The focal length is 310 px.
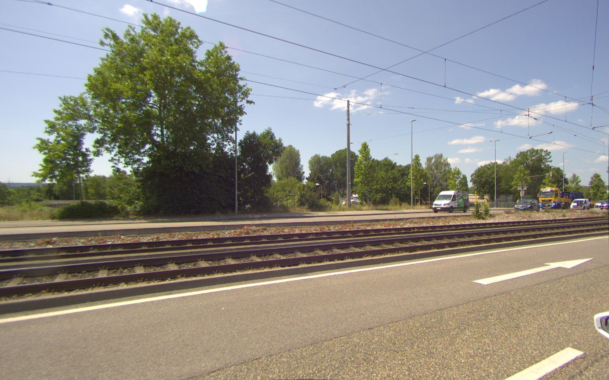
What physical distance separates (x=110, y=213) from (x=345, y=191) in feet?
76.5

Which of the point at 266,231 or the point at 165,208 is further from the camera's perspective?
the point at 165,208

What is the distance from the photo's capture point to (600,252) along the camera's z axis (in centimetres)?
821

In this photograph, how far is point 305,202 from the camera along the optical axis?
31.5 metres

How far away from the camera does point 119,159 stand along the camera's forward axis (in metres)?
23.0

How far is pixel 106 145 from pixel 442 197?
1334 inches

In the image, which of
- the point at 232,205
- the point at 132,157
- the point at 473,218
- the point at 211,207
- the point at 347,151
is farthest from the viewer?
the point at 347,151

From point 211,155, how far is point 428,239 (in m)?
21.4

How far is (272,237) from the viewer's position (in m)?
11.8

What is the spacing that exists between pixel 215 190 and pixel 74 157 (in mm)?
9761

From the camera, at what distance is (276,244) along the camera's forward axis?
9.31 meters

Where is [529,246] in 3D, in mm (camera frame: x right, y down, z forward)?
(6404, 1495, 8978)

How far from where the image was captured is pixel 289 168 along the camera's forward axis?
31.0m

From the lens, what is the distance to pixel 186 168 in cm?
2477

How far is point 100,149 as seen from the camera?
22934mm

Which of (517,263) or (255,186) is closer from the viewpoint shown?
(517,263)

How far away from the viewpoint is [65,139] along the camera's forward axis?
1976cm

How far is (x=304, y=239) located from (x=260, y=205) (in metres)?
19.0

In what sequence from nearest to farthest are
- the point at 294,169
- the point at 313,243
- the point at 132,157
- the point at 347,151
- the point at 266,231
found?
the point at 313,243 → the point at 266,231 → the point at 132,157 → the point at 294,169 → the point at 347,151

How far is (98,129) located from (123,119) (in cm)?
350

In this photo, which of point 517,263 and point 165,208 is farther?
point 165,208

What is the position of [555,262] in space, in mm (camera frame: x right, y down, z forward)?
(5534, 1496, 6956)

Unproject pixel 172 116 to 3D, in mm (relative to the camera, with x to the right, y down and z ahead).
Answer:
(-10768, -5870, 24977)
